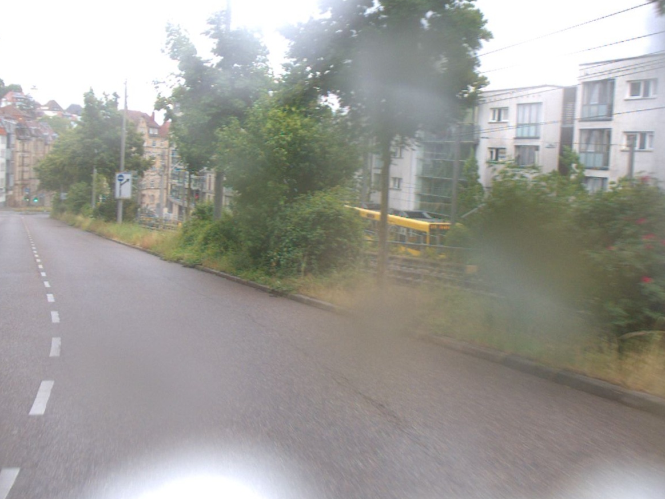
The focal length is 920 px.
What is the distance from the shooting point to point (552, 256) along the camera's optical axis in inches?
426

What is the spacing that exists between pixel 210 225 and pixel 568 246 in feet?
70.4

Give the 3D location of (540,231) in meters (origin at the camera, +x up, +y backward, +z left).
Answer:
(0.19, -10.44, -2.34)

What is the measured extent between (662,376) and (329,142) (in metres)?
14.0

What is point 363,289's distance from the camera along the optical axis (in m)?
15.1

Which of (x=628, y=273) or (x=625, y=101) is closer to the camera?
(x=628, y=273)

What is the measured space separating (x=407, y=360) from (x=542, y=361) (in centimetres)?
153

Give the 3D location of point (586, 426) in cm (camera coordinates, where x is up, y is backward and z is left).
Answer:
(-124, -691, -188)

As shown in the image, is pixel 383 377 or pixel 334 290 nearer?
pixel 383 377

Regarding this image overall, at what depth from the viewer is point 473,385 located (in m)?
8.54

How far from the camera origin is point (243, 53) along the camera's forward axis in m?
24.4

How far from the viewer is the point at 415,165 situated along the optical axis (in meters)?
78.0

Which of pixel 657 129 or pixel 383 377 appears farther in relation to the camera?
pixel 657 129

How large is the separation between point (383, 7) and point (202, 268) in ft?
35.9

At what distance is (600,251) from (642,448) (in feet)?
10.2

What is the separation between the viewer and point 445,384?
867 centimetres

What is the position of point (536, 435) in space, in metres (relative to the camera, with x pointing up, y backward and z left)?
(-1.27, -6.72, -1.46)

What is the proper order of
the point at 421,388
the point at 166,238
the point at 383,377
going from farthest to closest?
the point at 166,238 > the point at 383,377 > the point at 421,388

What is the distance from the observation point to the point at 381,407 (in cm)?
767

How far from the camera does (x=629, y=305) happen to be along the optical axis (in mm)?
8826

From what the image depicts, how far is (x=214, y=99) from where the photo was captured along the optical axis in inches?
945

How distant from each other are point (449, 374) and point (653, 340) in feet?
6.30

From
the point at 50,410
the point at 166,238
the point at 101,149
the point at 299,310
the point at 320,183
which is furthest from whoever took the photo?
the point at 101,149
